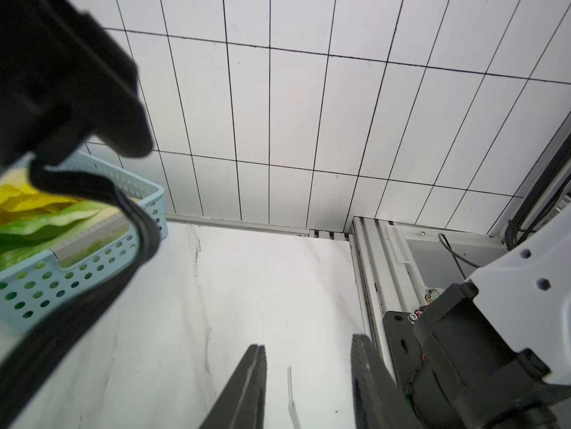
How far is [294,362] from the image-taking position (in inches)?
10.12

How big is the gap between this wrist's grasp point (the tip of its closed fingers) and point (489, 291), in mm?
141

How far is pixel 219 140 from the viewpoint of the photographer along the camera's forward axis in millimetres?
402

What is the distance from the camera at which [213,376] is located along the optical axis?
0.243 m

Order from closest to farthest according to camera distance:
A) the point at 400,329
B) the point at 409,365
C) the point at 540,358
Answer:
the point at 540,358 < the point at 409,365 < the point at 400,329

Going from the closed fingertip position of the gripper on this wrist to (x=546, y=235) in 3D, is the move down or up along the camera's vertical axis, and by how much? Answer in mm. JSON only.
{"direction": "up", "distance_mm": 40}

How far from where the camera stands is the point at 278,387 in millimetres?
239

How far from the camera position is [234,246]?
0.377 meters

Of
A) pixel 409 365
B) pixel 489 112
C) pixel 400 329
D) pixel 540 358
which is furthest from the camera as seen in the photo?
pixel 489 112

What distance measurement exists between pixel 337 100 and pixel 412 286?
27.5 cm

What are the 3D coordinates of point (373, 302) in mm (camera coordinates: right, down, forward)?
(117, 109, 314)

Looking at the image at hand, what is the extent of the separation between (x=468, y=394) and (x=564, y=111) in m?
0.411

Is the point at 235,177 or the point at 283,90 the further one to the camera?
the point at 235,177

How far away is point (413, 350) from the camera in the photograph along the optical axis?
26.6 centimetres

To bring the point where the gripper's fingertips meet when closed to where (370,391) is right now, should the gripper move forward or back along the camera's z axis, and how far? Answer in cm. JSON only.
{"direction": "back", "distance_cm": 2.9}

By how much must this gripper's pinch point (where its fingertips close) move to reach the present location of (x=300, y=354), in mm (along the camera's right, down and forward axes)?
(13, 93, 169)

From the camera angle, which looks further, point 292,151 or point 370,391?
point 292,151

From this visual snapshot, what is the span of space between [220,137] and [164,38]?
13.5cm

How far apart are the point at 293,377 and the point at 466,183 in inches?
15.60

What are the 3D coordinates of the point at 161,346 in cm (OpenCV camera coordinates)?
(-13.3, 13.2, 26.2)

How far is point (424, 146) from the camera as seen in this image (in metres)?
0.374

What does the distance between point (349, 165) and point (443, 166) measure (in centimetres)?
15.3

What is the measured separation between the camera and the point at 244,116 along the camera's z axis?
37.9 cm

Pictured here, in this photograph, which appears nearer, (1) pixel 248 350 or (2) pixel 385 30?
(1) pixel 248 350

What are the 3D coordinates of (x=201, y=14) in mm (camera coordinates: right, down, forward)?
(-107, -239, 313)

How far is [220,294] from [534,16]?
496 millimetres

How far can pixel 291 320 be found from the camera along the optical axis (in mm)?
293
